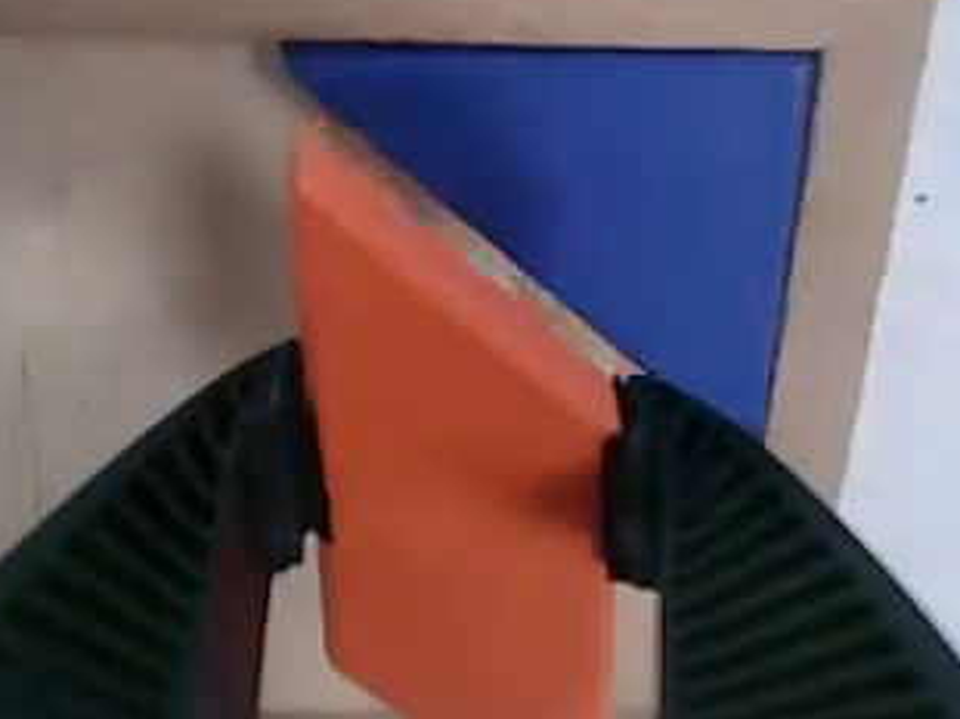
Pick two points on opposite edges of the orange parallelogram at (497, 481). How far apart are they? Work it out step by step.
Physical size ≈ 2.6 cm
Opposite edges: (325, 496), (603, 472)
Size in pixels = sqrt((603 - 325)^2 + (496 - 472)^2) = 279 px
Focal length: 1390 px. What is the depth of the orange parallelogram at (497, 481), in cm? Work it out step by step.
Distance = focal length * physical size / size in pixels = 1390 * 2.6 / 279 = 13.0 cm
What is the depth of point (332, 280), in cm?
11.5
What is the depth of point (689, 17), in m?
0.13
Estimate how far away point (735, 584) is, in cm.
9.5
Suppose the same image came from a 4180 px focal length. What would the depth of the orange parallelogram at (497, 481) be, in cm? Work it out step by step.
Distance = focal length * physical size / size in pixels = 4180 * 2.6 / 279 = 39.0 cm
